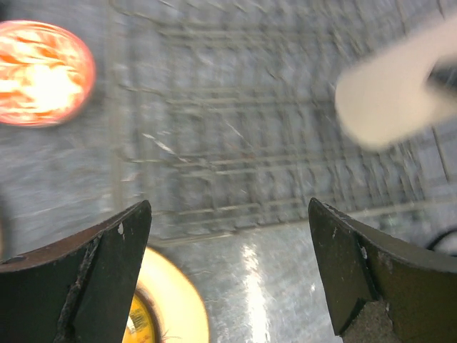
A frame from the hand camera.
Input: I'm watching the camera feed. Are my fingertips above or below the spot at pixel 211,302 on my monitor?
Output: Above.
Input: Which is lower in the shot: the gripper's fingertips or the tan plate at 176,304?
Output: The tan plate at 176,304.
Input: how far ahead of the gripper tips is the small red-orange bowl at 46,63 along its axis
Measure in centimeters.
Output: About 22.0 cm.
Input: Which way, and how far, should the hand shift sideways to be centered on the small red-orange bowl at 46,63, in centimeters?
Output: Left 21.3 cm.
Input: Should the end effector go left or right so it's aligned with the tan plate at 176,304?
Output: Left.
